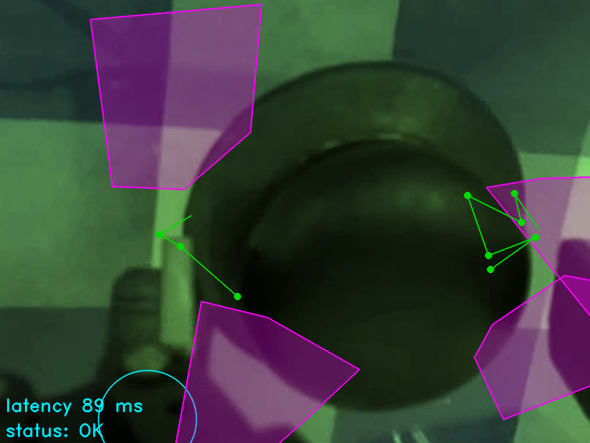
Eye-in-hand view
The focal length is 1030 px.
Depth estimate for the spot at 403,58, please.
Maybe 8.0 inches.

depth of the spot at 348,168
Somewhere near 6.2 inches.

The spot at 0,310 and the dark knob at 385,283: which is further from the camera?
the spot at 0,310

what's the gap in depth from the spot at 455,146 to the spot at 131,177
Approximately 1.3 inches.

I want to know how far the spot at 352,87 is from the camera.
Estimated at 6.7 inches.

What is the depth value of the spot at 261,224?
6.3 inches, roughly.

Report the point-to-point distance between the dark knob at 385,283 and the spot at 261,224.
Roughly 0.8 inches in a straight line.

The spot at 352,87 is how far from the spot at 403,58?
Looks like 1.4 inches.

